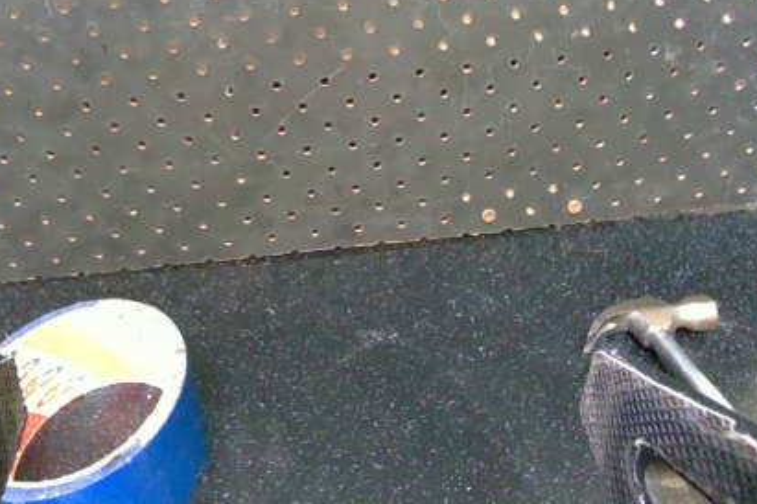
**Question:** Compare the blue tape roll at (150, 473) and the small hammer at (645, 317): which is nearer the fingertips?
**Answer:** The blue tape roll

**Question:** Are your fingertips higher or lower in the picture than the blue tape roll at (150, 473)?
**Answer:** Higher

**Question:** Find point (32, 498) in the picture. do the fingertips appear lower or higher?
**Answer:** Higher

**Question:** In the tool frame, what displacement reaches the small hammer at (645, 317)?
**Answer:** Right: 6.1 inches, down: 4.4 inches and forward: 5.6 inches

